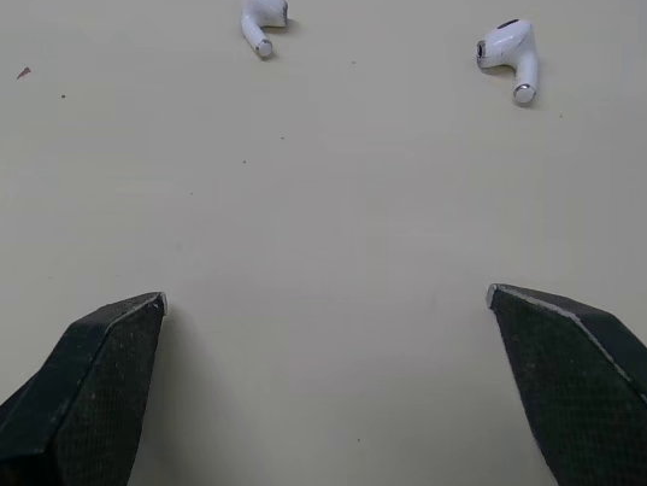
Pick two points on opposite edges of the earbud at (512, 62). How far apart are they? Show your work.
True size ~ 1.7 cm
Edges: (477, 62), (537, 62)
Size in the image = 537 - 477 = 60 px
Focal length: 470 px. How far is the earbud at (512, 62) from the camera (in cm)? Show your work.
Distance = focal length * true size / size in the image = 470 * 1.7 / 60 = 13.3 cm
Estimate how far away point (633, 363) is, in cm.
6.4
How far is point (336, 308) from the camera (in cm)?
10.5
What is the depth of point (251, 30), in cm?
15.3
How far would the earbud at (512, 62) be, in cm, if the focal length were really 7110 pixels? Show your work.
Distance = focal length * true size / size in the image = 7110 * 1.7 / 60 = 201.4 cm
